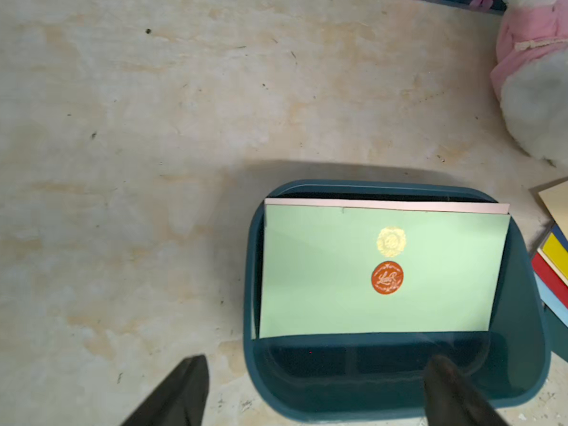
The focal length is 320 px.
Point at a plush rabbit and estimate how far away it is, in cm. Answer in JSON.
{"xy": [559, 82], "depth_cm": 34.0}
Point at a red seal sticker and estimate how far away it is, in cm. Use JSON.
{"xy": [388, 272], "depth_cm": 26.7}
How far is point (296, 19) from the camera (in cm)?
43.5
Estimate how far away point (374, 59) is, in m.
0.434
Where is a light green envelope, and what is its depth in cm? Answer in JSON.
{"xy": [321, 254], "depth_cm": 25.3}
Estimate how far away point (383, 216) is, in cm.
25.8
